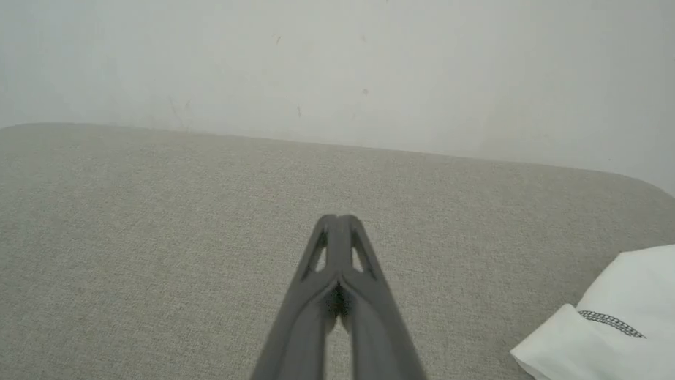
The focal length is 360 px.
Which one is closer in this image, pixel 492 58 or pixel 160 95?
pixel 492 58

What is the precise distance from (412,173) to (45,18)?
70.0 centimetres

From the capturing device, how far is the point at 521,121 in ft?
2.012

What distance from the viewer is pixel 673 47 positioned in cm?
51.9

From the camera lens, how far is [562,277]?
30.5 cm

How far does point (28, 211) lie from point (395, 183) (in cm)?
40.7

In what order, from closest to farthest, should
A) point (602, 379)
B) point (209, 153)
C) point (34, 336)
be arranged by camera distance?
point (602, 379)
point (34, 336)
point (209, 153)

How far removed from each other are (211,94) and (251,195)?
1.208 ft

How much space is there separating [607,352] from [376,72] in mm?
527

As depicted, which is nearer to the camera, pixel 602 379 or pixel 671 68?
pixel 602 379

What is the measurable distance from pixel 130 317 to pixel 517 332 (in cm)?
29.4

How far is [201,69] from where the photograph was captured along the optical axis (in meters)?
0.666

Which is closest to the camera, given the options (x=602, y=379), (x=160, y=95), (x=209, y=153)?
(x=602, y=379)

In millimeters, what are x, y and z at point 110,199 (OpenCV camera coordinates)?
(-248, 10, 396)

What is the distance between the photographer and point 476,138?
0.641m

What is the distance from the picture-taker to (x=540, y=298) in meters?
0.286

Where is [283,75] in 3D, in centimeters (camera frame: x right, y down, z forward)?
(-9.6, -20.4, 65.4)

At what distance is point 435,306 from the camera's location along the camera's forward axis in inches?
10.93

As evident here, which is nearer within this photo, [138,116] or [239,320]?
[239,320]

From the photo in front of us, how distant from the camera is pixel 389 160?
49.1cm

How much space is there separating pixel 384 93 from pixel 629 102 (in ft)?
1.289

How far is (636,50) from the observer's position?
1.745ft

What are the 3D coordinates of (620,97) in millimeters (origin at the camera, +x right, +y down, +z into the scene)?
(452, -148, 564)
